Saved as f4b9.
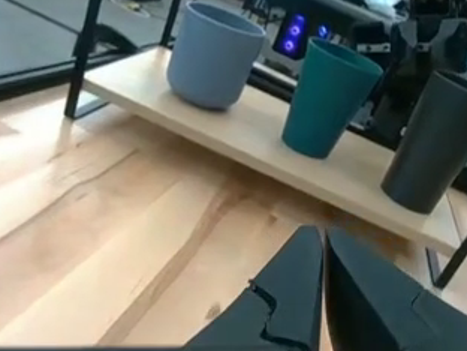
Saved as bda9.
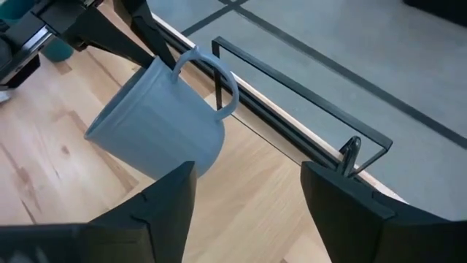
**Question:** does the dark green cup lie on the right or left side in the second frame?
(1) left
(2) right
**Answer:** (1) left

